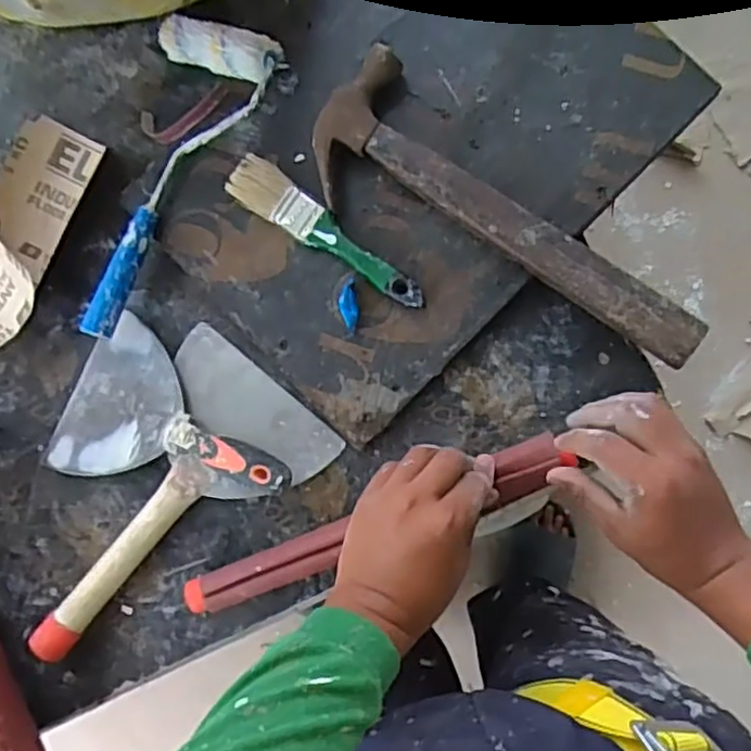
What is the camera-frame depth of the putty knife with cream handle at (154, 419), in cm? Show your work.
Opposite edges: (28, 648), (331, 429)
Actual span across the view ≈ 30.1 cm
Span in the image = √((331 − 28)² + (648 − 429)²) = 374 px
Focal length ≈ 720 px
Depth = focal length × actual span ÷ span in the image = 720 × 30.1 ÷ 374 = 57.9 cm
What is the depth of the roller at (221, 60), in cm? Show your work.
Opposite edges: (194, 17), (106, 338)
Actual span across the view ≈ 27.1 cm
Span in the image = √((194 − 106)² + (338 − 17)²) = 333 px
Depth = focal length × actual span ÷ span in the image = 720 × 27.1 ÷ 333 = 58.6 cm
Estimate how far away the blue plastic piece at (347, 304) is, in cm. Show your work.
Opposite edges: (344, 279), (353, 333)
Actual span across the view ≈ 4.3 cm
Span in the image = √((353 − 344)² + (333 − 279)²) = 55 px
Depth = focal length × actual span ÷ span in the image = 720 × 4.3 ÷ 55 = 56.3 cm
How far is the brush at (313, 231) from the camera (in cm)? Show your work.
Opposite edges: (229, 175), (423, 297)
Actual span across the view ≈ 18.3 cm
Span in the image = √((423 − 229)² + (297 − 175)²) = 229 px
Depth = focal length × actual span ÷ span in the image = 720 × 18.3 ÷ 229 = 57.5 cm
